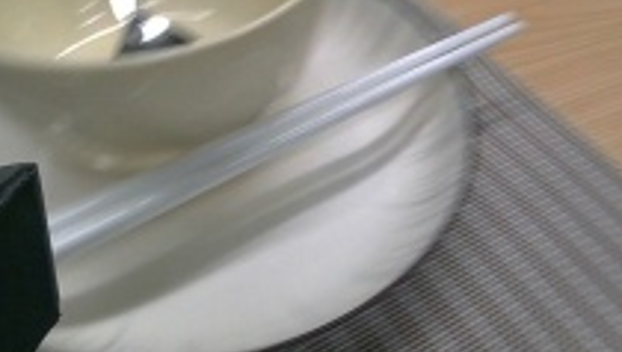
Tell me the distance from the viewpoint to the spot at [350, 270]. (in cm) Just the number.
18.8
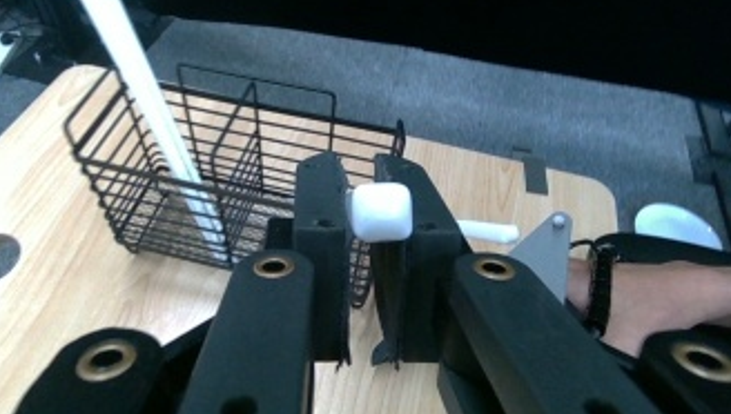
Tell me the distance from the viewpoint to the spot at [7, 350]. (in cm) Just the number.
33.4
